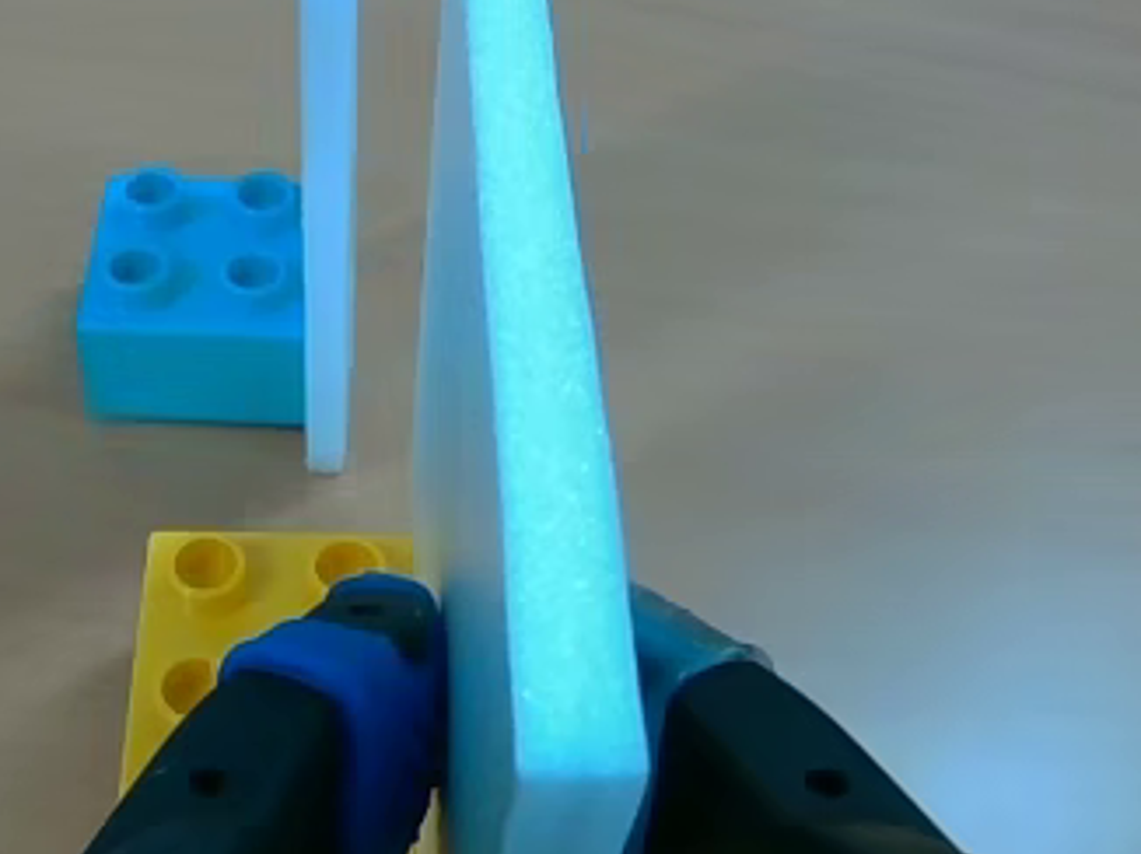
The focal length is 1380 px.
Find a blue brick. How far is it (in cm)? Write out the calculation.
Position in the image: (190, 309)
Opposite edges: (190, 180), (190, 418)
Apparent span = 418 − 180 = 238 px
True span ≈ 3.5 cm
Depth = focal length × true span / apparent span = 1380 × 3.5 / 238 = 20.3 cm
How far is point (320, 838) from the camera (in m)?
0.10
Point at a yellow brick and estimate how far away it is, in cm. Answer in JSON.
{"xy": [222, 589], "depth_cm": 16.0}
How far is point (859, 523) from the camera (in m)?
0.20
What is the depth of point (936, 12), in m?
0.27
